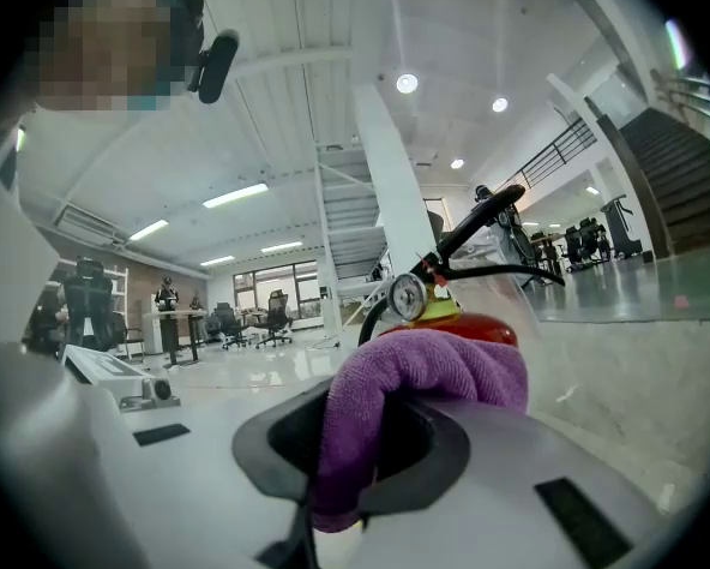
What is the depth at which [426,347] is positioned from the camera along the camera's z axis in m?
0.079

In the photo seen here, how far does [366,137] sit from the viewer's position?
128.1 centimetres

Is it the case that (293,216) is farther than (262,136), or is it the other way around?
(293,216)

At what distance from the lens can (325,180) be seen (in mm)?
1839

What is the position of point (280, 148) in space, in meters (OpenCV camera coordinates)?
(-1.135, -2.057, 2.251)

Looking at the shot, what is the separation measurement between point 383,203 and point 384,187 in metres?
0.109

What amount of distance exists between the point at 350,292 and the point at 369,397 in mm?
1277

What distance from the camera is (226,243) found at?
4.579 metres

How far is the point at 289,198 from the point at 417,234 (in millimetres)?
3382

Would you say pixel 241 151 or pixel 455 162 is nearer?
pixel 241 151

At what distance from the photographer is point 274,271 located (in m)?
5.620

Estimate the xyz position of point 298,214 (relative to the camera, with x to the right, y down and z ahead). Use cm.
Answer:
(-140.0, -172.5, 418.3)

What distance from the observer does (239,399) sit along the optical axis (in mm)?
893

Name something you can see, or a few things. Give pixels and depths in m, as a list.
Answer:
- gauge (405, 297): 0.131 m
- cloth (419, 379): 0.075 m

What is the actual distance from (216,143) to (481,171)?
8316 mm

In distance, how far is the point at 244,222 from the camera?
12.957 feet

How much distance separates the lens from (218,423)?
60.8cm
